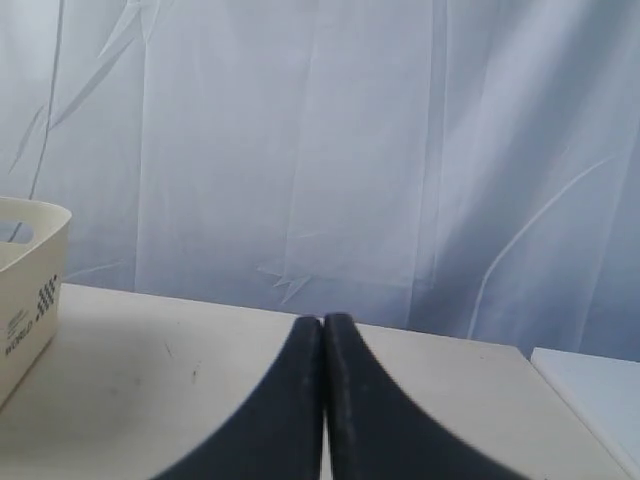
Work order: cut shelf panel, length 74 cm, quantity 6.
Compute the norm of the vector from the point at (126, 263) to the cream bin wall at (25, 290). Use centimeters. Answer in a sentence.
From the point at (126, 263) to the cream bin wall at (25, 290) it is 40.4 centimeters.
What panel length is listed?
74 cm.
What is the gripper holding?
Nothing.
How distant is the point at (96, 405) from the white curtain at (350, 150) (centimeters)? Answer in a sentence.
The Euclidean distance from the white curtain at (350, 150) to the point at (96, 405) measures 49.1 centimeters.
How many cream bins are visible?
There is one cream bin, partly in view.
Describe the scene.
A dark gripper points out over a mostly empty, pale tabletop. Part of a cream bin with a handle opening and small holes is at the left edge. A whitish, creased sheet hangs behind the table.
